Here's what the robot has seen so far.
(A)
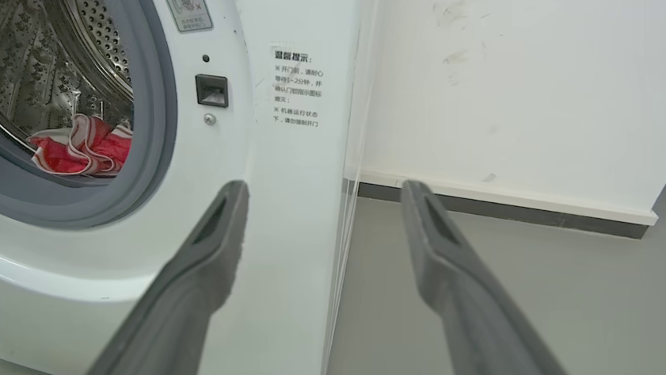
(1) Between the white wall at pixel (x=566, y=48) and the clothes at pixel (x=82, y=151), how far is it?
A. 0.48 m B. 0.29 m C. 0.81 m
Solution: C
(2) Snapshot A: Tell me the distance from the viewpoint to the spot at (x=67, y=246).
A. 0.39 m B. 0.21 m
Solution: A
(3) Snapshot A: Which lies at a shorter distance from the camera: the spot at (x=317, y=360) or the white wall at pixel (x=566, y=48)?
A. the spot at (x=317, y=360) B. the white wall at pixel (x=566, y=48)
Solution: A
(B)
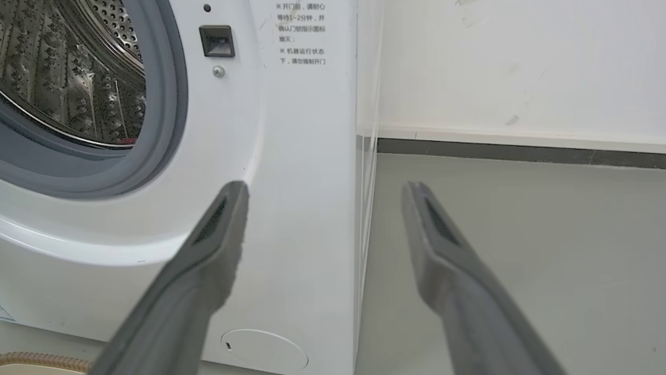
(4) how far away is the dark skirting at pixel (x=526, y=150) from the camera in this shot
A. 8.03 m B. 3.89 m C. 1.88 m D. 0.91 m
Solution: D
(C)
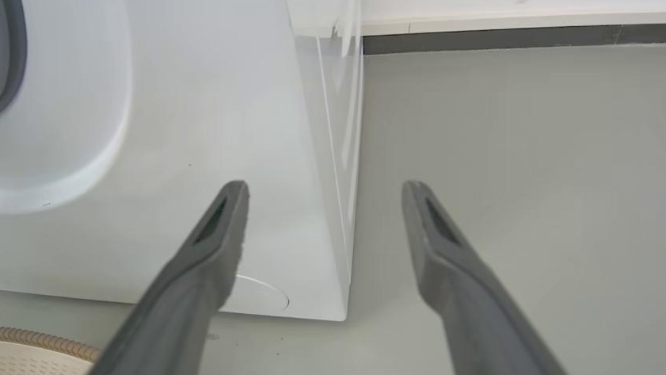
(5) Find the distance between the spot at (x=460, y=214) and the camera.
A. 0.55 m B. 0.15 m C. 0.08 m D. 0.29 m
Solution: A
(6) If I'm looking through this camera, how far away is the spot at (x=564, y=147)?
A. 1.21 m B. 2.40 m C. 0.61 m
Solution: C
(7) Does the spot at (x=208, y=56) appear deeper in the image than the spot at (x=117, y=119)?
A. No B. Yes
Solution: A
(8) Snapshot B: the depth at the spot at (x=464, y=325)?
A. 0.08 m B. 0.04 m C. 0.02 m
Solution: A
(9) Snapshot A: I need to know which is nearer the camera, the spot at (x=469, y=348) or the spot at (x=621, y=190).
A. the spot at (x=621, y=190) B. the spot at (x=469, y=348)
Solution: B
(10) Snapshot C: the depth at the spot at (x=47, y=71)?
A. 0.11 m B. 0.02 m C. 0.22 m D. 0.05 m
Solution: C
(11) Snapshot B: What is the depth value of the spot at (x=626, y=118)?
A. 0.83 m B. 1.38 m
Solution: A
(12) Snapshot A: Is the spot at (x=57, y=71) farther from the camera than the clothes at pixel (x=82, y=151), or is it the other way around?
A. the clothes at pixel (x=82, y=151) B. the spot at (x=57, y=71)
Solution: B
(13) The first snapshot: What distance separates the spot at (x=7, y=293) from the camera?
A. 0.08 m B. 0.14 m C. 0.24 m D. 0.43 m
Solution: D
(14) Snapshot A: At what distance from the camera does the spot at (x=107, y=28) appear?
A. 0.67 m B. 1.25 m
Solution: A
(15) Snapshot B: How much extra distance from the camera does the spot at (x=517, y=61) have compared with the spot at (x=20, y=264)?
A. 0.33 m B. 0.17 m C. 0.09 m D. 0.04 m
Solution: A
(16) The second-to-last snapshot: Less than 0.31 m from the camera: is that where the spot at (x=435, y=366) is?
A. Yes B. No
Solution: B
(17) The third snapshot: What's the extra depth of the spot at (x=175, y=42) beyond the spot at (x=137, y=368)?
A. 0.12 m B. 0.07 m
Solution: A
